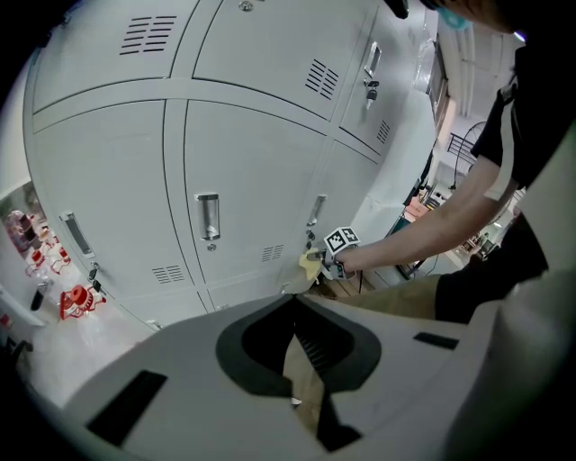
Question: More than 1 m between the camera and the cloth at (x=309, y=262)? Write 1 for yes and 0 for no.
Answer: 0

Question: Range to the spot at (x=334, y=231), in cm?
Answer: 42.0 cm

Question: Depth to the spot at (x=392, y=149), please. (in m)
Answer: 0.408 m

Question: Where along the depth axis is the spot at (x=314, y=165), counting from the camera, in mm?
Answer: 294 mm

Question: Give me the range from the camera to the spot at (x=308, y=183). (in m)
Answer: 0.318 m

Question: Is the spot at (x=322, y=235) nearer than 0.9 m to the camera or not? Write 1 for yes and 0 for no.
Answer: 1

